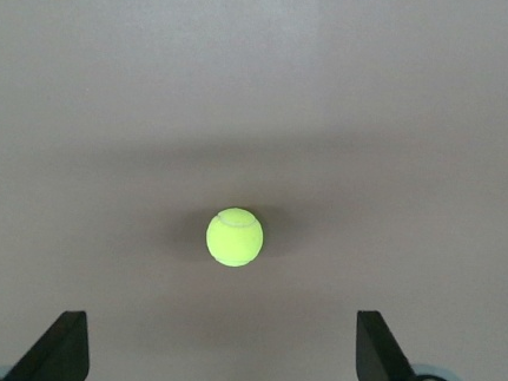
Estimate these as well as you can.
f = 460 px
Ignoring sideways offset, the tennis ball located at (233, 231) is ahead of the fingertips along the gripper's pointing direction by 31.4 centimeters.
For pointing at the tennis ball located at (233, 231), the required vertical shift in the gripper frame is down.
